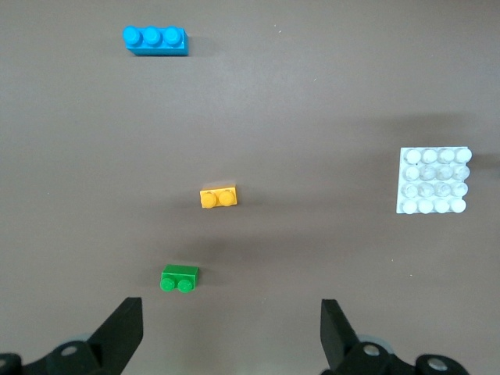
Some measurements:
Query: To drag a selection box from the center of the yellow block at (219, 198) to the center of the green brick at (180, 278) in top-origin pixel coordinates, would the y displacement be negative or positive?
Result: positive
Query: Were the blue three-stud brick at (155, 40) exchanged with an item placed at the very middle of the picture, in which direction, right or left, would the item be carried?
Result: left
